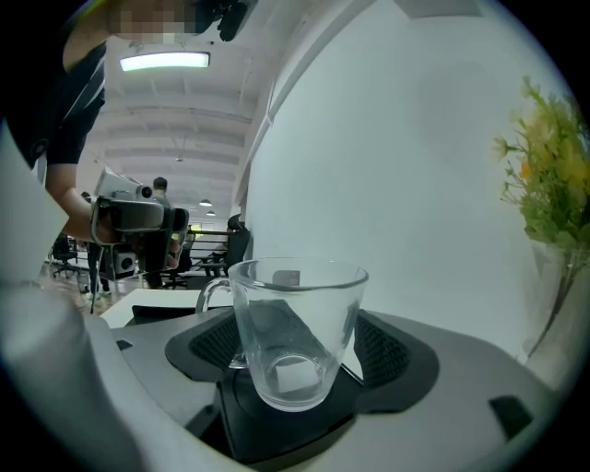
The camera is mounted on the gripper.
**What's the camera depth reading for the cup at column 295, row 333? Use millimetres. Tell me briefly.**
Depth: 57 mm.

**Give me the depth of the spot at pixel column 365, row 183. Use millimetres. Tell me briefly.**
Roughly 296 mm from the viewpoint.

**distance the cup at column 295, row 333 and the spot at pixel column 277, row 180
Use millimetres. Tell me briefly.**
Roughly 873 mm in a straight line.

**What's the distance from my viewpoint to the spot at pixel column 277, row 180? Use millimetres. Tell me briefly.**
About 821 mm from the camera.

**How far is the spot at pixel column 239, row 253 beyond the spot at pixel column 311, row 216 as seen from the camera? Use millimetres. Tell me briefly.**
Approximately 755 mm.

